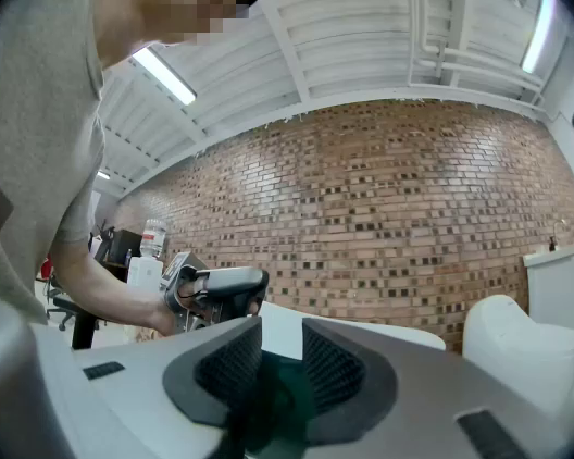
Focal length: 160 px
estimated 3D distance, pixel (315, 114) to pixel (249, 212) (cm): 141
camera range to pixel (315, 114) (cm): 174
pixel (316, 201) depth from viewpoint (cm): 133
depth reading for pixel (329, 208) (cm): 125
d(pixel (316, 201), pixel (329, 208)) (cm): 13
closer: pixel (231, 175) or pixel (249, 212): pixel (249, 212)
